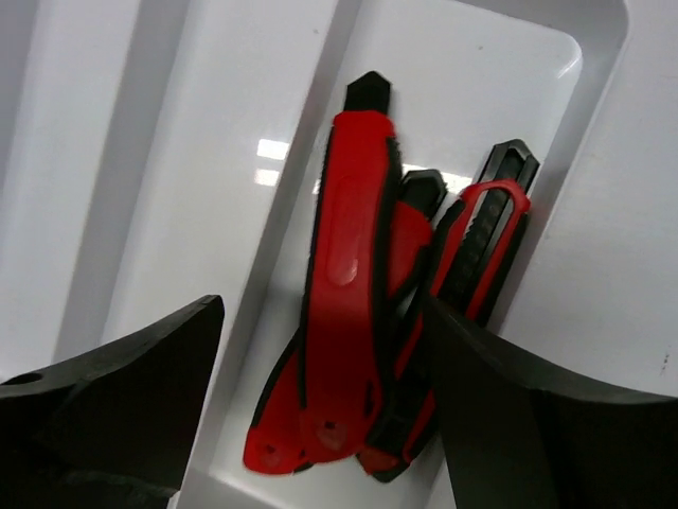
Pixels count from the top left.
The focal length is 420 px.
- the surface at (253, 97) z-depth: 19.5 cm.
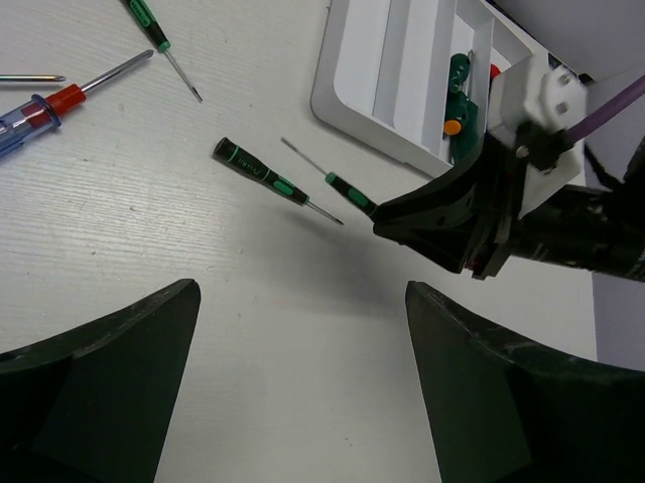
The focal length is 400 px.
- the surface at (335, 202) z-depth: 40.9 cm.
